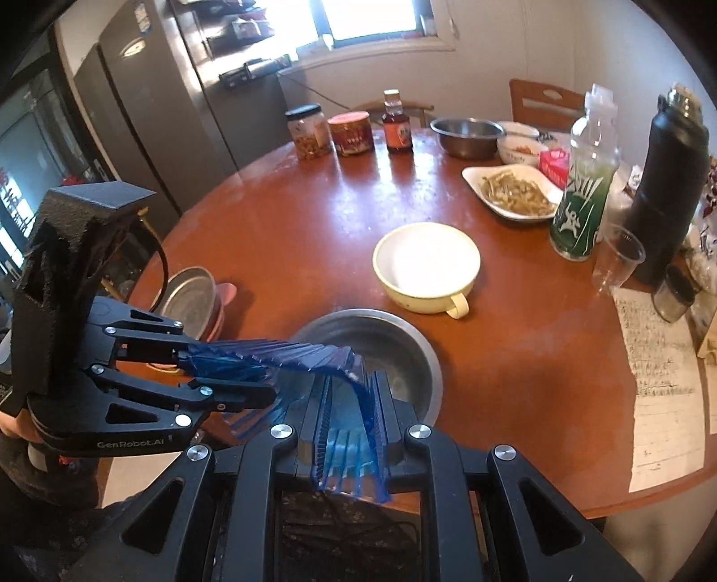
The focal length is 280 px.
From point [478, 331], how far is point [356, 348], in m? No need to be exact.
0.13 metres
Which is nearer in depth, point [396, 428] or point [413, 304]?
point [396, 428]
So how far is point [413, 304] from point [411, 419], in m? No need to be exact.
0.18 metres
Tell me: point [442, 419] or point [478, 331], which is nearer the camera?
point [442, 419]
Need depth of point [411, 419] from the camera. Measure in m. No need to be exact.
0.09 metres
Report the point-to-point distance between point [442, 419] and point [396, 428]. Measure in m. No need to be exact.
0.16 metres
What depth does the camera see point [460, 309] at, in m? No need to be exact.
0.24 metres
